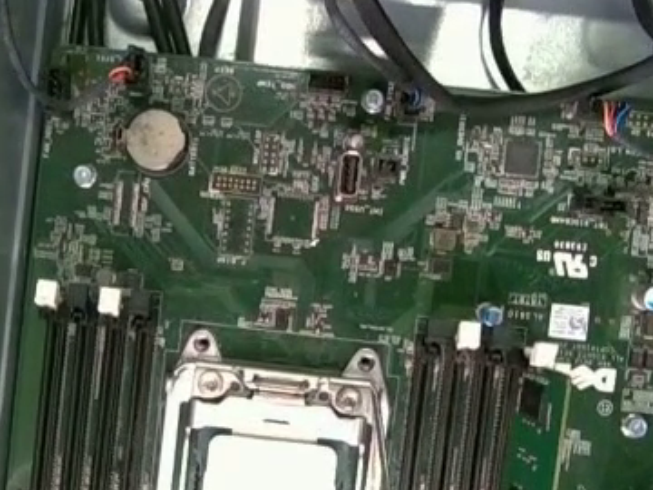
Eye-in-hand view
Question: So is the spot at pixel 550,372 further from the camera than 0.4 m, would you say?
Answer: No.

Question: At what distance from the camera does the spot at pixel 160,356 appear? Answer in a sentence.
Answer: Along the camera's viewing axis, the spot at pixel 160,356 is 0.241 m out.

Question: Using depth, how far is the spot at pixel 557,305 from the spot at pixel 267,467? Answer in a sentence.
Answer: As the crow flies, the spot at pixel 557,305 to the spot at pixel 267,467 is 0.111 m.

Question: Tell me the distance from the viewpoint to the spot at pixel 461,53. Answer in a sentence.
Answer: The camera is separated from the spot at pixel 461,53 by 0.264 m.

